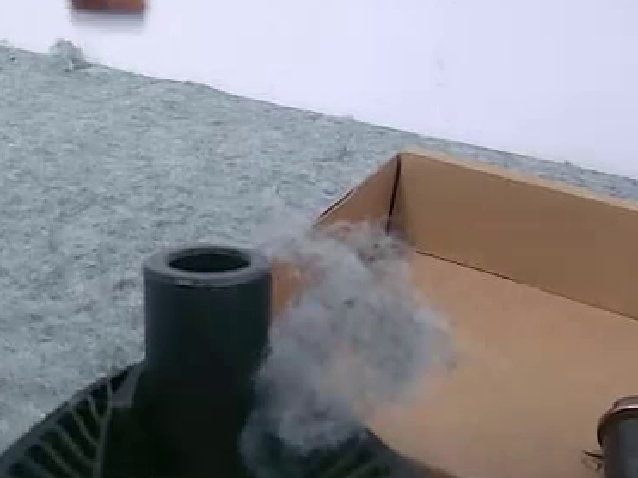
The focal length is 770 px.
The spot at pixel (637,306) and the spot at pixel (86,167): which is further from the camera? spot at pixel (86,167)
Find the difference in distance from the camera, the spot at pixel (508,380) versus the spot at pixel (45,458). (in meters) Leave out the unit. 0.148
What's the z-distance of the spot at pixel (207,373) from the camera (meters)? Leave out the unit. 0.103
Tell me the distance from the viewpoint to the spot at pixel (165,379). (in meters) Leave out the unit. 0.104
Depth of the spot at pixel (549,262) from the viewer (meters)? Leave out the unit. 0.284
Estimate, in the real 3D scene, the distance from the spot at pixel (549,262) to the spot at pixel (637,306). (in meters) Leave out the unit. 0.032
